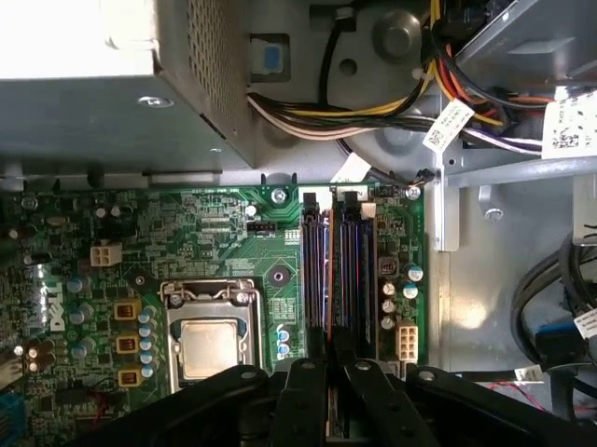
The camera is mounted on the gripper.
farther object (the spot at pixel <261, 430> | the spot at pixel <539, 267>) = spot at pixel <539, 267>
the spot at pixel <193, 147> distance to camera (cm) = 12
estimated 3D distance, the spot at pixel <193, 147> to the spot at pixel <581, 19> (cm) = 13
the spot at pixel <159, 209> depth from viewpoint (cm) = 20
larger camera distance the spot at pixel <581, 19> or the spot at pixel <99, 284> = spot at pixel <99, 284>
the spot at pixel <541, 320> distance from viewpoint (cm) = 22
